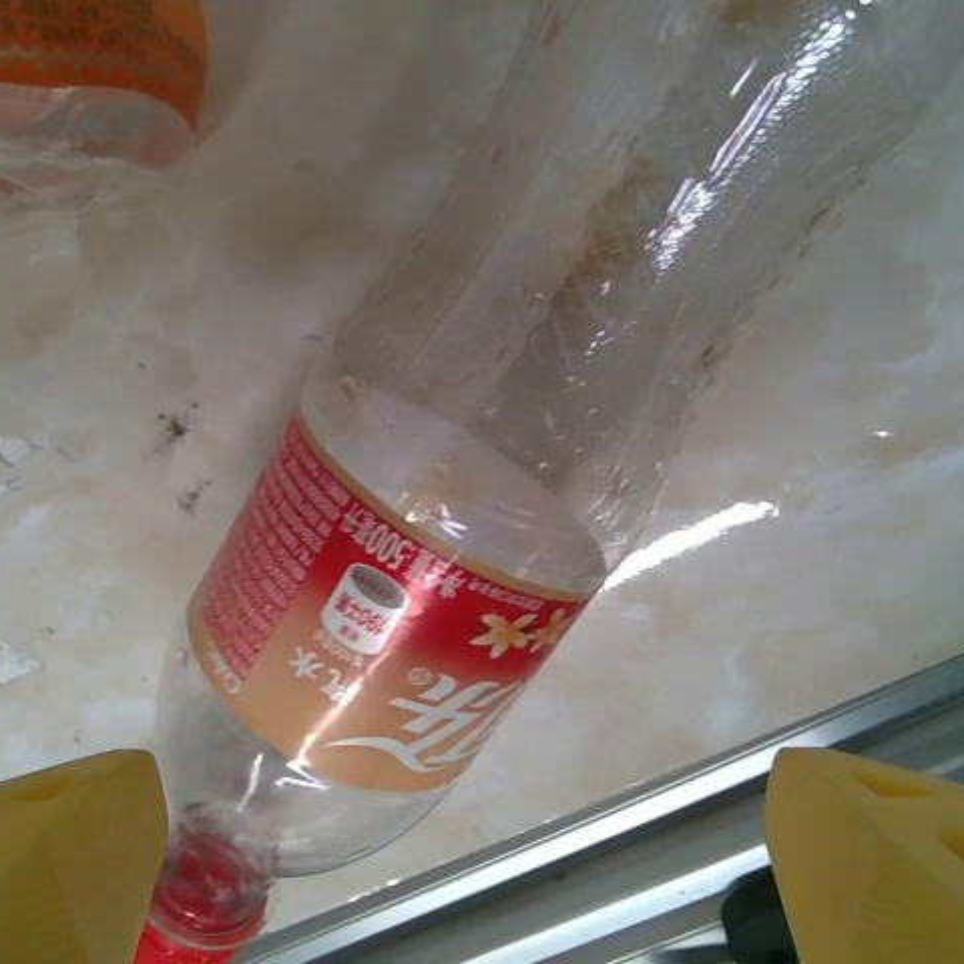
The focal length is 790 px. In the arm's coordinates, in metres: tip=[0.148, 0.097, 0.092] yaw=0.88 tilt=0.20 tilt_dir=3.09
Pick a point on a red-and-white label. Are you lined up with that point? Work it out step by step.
Red-and-white label: pixel (372, 651)
Where the gripper would land: (486, 668)
Offset right in the image ~ -0.017 m
Offset up in the image ~ 0.004 m
Image right, in the arm's axes = (cos(yaw), sin(yaw)) = (cos(0.88), sin(0.88)) = (0.637, 0.771)
Image up, in the arm's axes = (-sin(yaw), cos(yaw)) = (-0.771, 0.637)
Move = offset right * image right + offset up * image up = -0.017 * (0.637, 0.771) + 0.004 * (-0.771, 0.637) = (-0.014, -0.011) m
Goal = tip + move = (0.148, 0.097) + (-0.014, -0.011) = (0.134, 0.086) m
Length of the move = sqrt((-0.014)**2 + (-0.011)**2) = 0.018 m
Lined up (within 0.02 m)? 0.018 < 0.02, so yes
